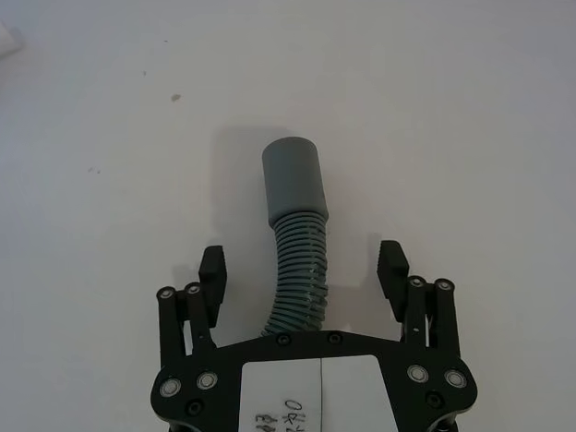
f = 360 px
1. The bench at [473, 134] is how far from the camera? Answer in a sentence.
The camera is separated from the bench at [473, 134] by 21.5 centimetres.
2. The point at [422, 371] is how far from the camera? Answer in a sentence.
The camera is separated from the point at [422, 371] by 10.7 centimetres.
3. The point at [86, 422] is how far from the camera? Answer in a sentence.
The camera is separated from the point at [86, 422] by 15.4 centimetres.
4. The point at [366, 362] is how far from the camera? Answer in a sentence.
The camera is separated from the point at [366, 362] by 11.0 centimetres.
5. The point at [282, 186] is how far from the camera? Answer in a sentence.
The camera is separated from the point at [282, 186] by 16.1 centimetres.
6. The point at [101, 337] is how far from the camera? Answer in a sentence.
The camera is separated from the point at [101, 337] by 16.8 centimetres.
